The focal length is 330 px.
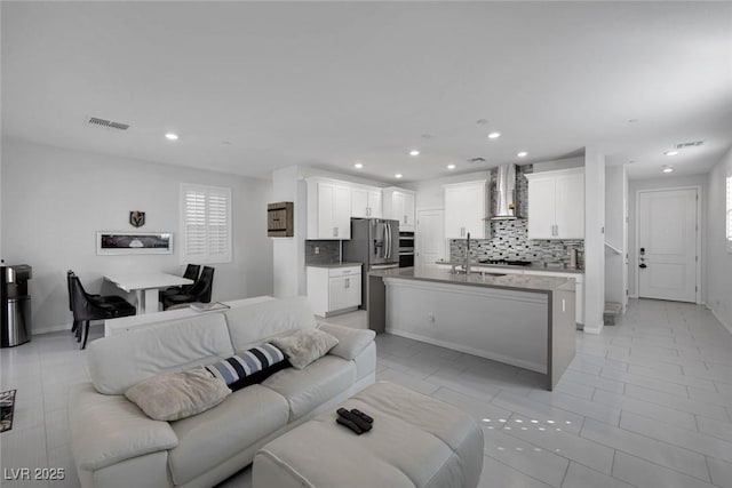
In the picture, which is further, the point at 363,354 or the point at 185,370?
the point at 363,354

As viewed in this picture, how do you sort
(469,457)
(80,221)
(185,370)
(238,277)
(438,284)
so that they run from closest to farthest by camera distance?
(469,457), (185,370), (438,284), (80,221), (238,277)

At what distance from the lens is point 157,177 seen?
18.9 ft

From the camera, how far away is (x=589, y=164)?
4766 millimetres

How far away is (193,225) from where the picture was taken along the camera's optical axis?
623 centimetres

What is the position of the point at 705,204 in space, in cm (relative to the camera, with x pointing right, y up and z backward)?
(681, 80, -655)

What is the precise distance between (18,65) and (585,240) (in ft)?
21.5

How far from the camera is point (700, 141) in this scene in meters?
4.38

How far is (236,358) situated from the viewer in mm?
2227

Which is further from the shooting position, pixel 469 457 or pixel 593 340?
pixel 593 340

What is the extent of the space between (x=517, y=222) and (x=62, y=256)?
24.7 feet

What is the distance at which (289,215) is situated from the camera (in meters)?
5.95

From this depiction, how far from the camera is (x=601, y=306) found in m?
4.99

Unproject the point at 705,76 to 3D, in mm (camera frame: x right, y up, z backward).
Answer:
(2743, 1360, -2639)

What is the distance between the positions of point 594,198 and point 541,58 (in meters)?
3.20

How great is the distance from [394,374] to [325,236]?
3.30 metres

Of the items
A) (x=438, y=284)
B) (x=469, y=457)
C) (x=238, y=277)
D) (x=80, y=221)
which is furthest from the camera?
(x=238, y=277)

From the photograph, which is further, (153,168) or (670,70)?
(153,168)

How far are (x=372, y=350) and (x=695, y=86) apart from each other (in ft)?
11.8

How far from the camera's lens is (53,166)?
4.79 meters

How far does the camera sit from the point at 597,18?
1984 millimetres

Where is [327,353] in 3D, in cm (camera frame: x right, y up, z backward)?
(-32, -91, -269)

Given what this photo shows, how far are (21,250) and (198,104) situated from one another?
3.72 m
